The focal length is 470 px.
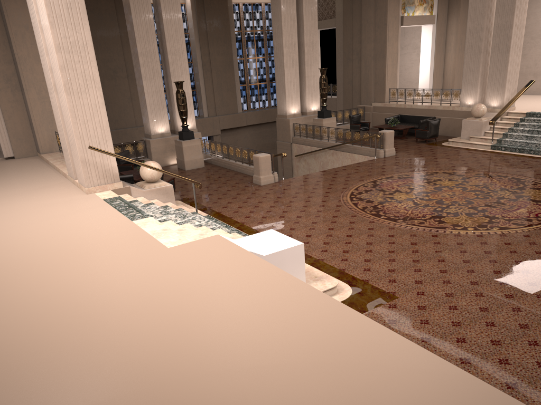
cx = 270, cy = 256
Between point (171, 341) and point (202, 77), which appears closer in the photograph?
point (171, 341)

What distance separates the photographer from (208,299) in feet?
15.9

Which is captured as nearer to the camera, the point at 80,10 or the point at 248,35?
the point at 80,10

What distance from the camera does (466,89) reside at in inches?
677

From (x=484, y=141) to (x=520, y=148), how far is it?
1508 mm

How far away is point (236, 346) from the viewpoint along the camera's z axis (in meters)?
4.02

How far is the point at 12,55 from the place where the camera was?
13.2 m

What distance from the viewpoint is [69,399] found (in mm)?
3508

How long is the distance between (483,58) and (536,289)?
13.0 meters

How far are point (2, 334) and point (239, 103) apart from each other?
2251 centimetres

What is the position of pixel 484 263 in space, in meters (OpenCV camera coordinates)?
(3.40, 0.13, 7.40)

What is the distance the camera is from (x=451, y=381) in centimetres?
340

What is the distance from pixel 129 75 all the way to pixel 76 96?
14.2 meters

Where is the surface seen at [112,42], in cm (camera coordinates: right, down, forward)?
(-705, -953, 2080)

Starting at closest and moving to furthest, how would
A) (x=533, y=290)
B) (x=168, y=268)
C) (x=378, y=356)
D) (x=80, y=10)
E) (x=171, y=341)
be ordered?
1. (x=378, y=356)
2. (x=171, y=341)
3. (x=168, y=268)
4. (x=533, y=290)
5. (x=80, y=10)

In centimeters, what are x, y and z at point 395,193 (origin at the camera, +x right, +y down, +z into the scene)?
(307, -154, 1144)

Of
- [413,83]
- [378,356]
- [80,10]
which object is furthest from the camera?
[413,83]

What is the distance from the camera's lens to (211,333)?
4235mm

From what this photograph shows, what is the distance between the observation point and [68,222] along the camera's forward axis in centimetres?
774

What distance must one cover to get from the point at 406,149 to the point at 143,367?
47.7ft

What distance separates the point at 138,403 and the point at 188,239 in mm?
3821

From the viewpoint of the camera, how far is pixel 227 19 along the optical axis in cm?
2334

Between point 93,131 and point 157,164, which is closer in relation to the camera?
point 93,131
